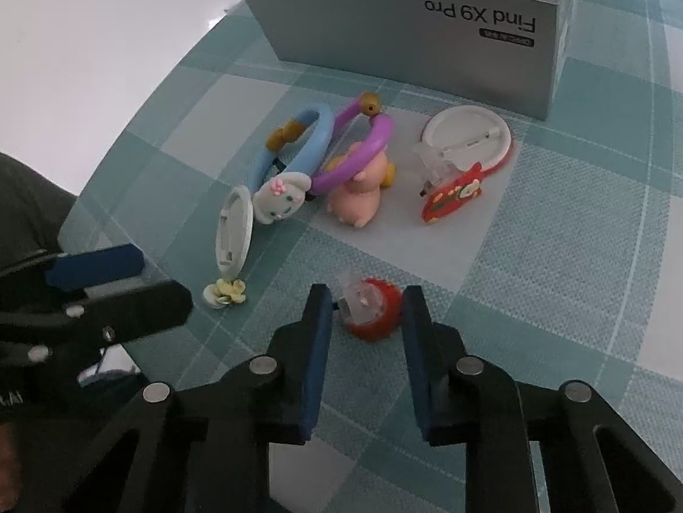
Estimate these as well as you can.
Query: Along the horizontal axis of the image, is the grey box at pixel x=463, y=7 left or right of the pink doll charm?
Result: Right
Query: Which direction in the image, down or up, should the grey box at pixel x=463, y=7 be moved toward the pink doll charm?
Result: Down
